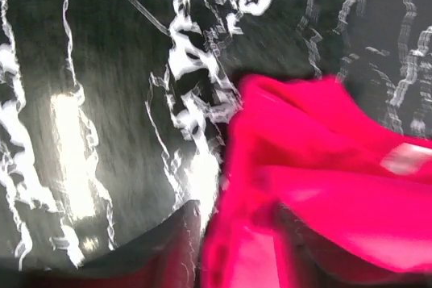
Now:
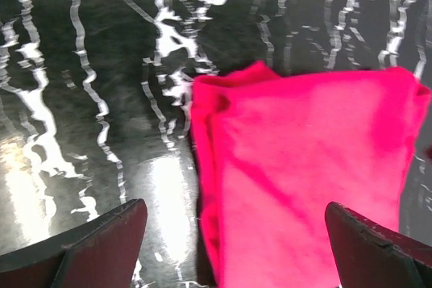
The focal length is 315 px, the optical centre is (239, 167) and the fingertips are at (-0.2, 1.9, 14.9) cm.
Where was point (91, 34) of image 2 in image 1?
[83, 41]
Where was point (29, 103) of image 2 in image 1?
[5, 124]
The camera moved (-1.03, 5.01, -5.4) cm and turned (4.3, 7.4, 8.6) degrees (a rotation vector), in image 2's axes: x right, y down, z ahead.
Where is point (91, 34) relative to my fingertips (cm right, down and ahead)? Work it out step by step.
In image 1: (83, 41)
Lens distortion: small
Without the rotation = (83, 41) rotated by (-4.3, -7.4, -8.6) degrees = (17, 88)
Parallax in x = 17 - 91 = -74 px
Pixels from centre = 17 - 239 = -222 px
Depth = (focal length × move right - pixels from centre × move ahead) / parallax = (315 × (-1.03) - (-222) × (-5.4)) / (-74) = (-324.45 - 1198.8) / (-74) = -1523.25 / (-74) = 20.6 cm
Right of the camera ≈ -9.8 cm
Down from the camera ≈ -8.8 cm
From the fingertips = (right, down, depth) - fingertips = (-9.8, -8.8, 20.6) - (-0.2, 1.9, 14.9) = (-9.6, -10.7, 5.7) cm
Between the fingers? no
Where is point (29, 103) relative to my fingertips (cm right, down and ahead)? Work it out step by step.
In image 1: (5, 124)
Lens distortion: small
Without the rotation = (5, 124) rotated by (-4.3, -7.4, -8.6) degrees = (-67, 187)
Parallax in x = -67 - 29 = -96 px
Pixels from centre = -67 - 239 = -306 px
Depth = (focal length × move right - pixels from centre × move ahead) / parallax = (315 × (-1.03) - (-306) × (-5.4)) / (-96) = (-324.45 - 1652.4) / (-96) = -1976.85 / (-96) = 20.6 cm
Right of the camera ≈ -14.0 cm
Down from the camera ≈ -4.2 cm
From the fingertips = (right, down, depth) - fingertips = (-14.0, -4.2, 20.6) - (-0.2, 1.9, 14.9) = (-13.8, -6.1, 5.7) cm
Between the fingers? no
